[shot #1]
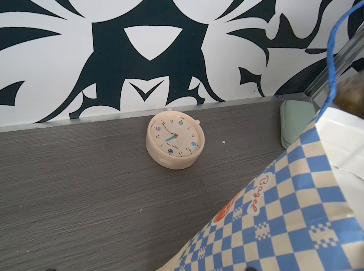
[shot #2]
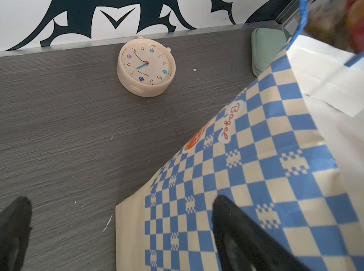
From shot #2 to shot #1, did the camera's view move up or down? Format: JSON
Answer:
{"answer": "up"}
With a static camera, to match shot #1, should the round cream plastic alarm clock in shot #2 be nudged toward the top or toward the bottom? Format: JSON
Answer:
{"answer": "toward the bottom"}
